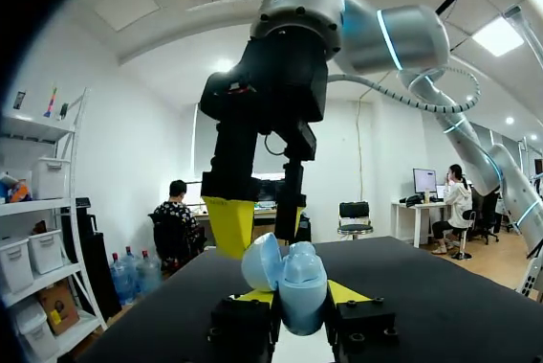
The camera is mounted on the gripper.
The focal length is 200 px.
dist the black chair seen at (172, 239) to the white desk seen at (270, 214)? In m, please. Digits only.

1.146

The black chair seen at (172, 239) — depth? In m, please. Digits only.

1.805

